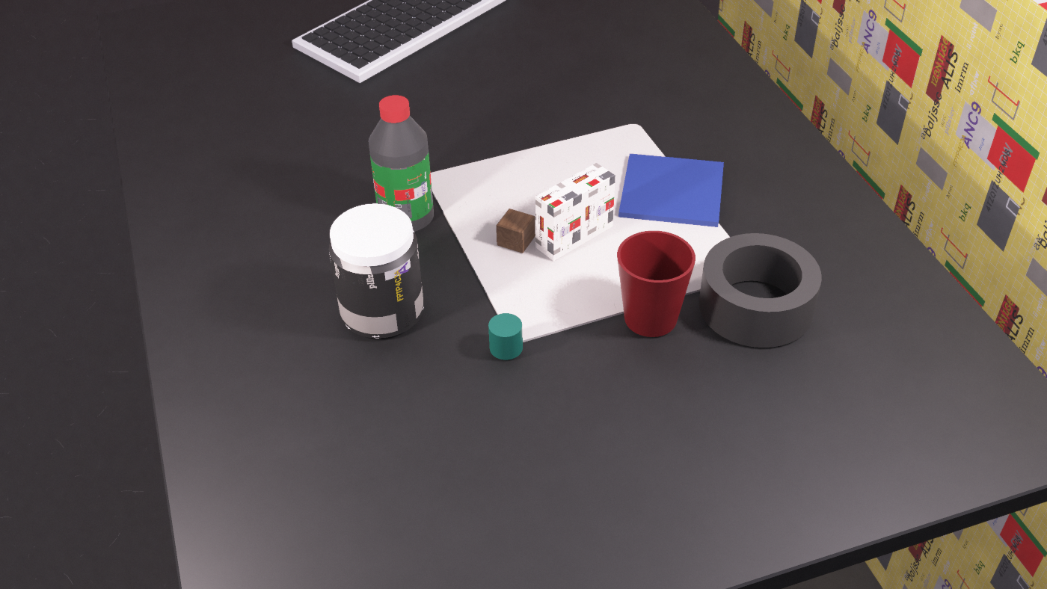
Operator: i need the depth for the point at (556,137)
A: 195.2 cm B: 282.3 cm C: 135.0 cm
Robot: C
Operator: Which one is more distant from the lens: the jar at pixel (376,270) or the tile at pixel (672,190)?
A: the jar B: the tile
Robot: B
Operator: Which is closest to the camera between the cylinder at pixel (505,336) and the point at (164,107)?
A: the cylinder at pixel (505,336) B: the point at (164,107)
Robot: A
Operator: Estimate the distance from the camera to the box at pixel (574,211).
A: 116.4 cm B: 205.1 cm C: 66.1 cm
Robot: A
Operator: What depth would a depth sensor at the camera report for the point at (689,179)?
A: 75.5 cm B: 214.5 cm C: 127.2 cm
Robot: C
